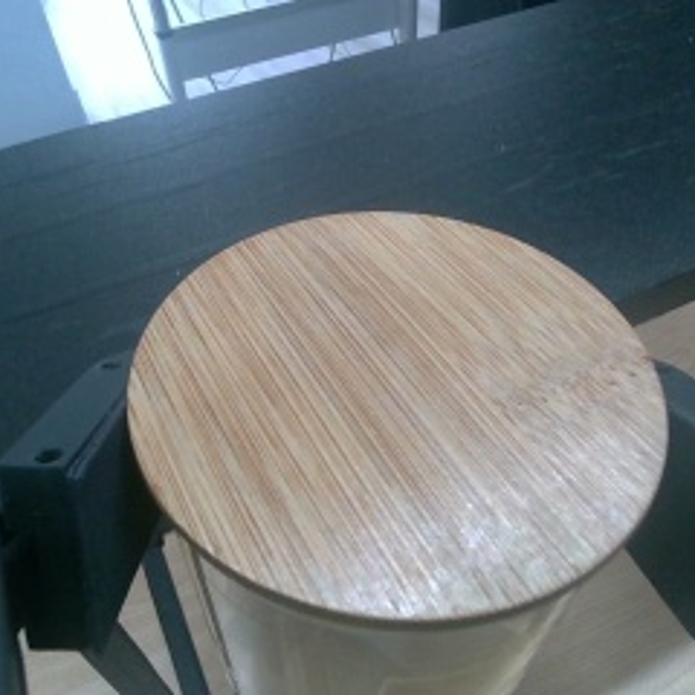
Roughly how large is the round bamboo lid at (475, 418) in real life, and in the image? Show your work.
True size ≈ 5.5 cm
Opposite edges: (128, 418), (664, 418)
Apparent size = 664 - 128 = 536 px
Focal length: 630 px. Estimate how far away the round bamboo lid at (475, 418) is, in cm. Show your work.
Distance = focal length × true size / apparent size = 630 × 5.5 / 536 = 6.5 cm
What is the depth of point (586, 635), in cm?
31.6
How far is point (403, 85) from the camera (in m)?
0.280
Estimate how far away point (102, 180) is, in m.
0.240
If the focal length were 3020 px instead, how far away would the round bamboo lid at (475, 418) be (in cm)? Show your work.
Distance = focal length × true size / apparent size = 3020 × 5.5 / 536 = 31.0 cm
